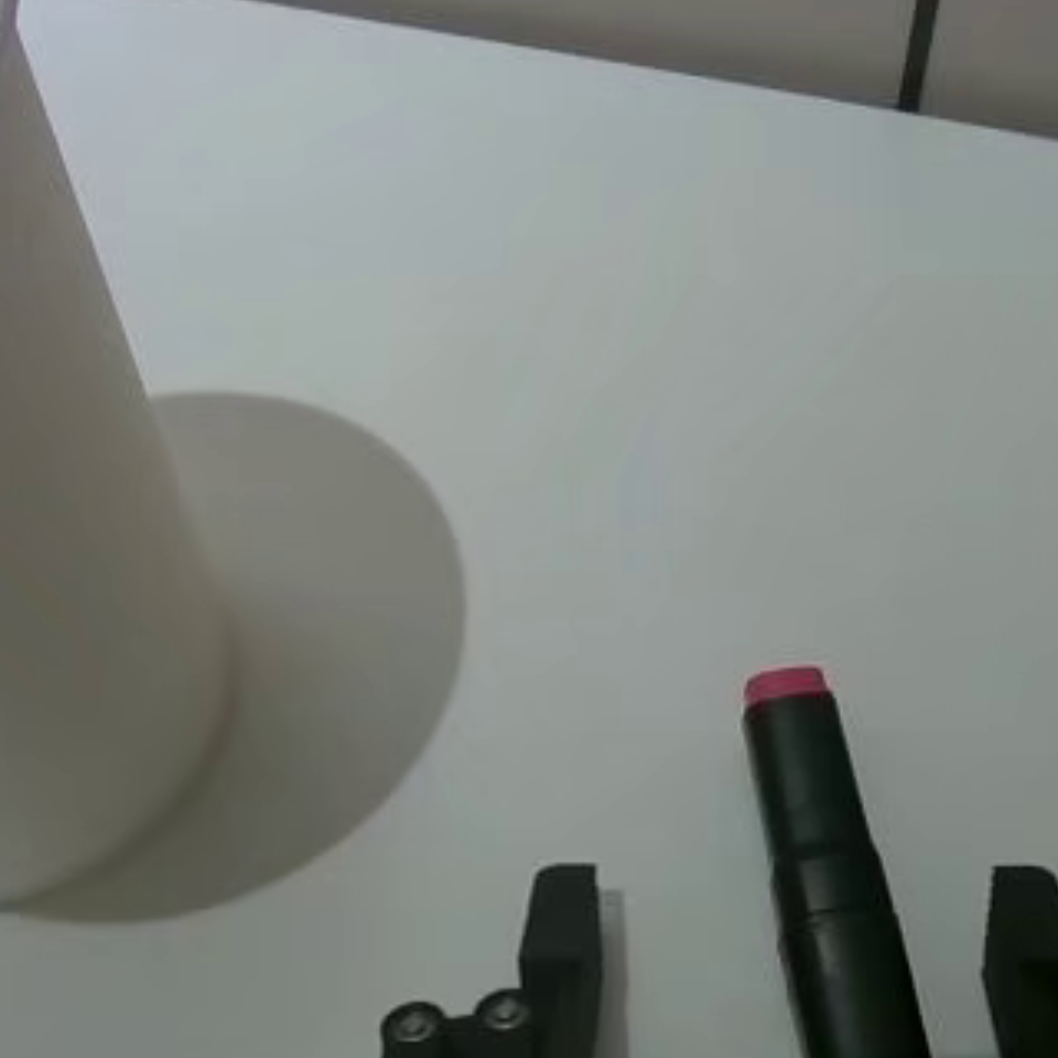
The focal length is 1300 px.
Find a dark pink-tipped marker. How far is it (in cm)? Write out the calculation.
Location: (811, 811)
Edge pixels: (781, 952), (896, 924)
Size in the image = √((896 - 781)² + (952 - 924)²) = 118 px
True size ≈ 1.6 cm
Depth = focal length · true size / size in the image = 1300 · 1.6 / 118 = 17.6 cm
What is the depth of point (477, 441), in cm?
22.5
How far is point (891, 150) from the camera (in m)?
0.266
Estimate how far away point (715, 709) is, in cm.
20.1
